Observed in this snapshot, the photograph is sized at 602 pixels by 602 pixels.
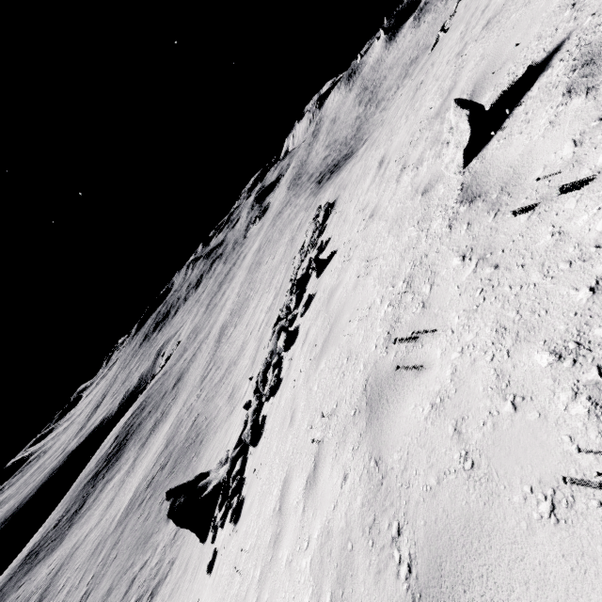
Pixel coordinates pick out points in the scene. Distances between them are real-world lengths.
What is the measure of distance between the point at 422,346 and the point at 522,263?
36.5 inches

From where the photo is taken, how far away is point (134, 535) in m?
21.5

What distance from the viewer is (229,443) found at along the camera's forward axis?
691 inches

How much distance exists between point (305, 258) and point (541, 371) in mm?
16480

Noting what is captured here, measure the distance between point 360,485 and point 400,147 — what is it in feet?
26.2

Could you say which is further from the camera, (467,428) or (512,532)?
(467,428)

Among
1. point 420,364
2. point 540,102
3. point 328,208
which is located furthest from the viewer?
point 328,208

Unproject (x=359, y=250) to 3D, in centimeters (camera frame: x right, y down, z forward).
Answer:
(124, -106, 635)

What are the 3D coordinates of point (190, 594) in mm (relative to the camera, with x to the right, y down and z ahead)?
(-3589, 9514, 9773)

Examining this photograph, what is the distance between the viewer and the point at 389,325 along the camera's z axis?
3234 millimetres

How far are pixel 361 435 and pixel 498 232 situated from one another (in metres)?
2.00

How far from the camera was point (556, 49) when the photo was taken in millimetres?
2791

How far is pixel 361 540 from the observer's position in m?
2.04

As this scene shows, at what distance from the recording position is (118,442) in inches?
2216

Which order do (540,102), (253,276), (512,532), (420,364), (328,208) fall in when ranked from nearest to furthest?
(512,532) < (420,364) < (540,102) < (328,208) < (253,276)

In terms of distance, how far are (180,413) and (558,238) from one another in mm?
38881

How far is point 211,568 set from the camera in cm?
739

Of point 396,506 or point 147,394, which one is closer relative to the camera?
point 396,506

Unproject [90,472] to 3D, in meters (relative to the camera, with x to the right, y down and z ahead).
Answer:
(-38.57, 31.49, 55.22)

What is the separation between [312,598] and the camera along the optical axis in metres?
2.27

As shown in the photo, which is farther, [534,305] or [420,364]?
[420,364]

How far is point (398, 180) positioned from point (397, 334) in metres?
4.38

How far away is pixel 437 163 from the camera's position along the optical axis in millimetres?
4355
